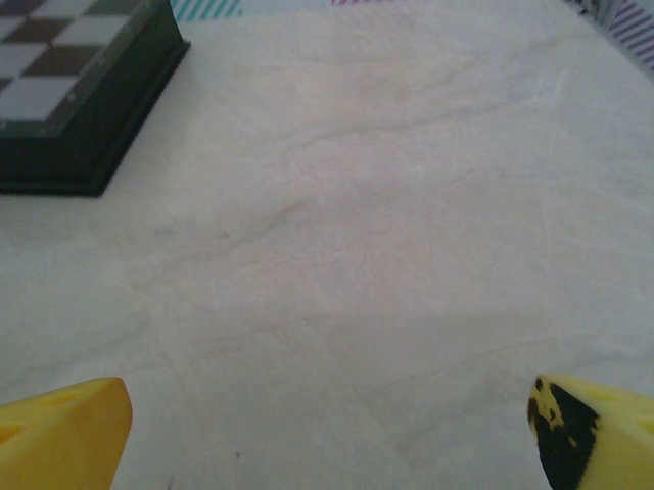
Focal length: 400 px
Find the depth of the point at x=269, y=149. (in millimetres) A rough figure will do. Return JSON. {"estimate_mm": 246}
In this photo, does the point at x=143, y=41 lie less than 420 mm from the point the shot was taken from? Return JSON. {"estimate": true}
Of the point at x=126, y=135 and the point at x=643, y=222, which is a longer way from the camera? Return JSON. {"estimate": "point at x=126, y=135"}
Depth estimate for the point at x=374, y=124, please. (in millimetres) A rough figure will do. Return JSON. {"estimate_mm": 255}
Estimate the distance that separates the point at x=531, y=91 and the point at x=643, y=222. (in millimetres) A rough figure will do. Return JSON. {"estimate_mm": 118}
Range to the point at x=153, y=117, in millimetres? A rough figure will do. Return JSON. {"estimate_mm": 275}
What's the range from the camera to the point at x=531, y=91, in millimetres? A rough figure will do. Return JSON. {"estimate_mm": 267}
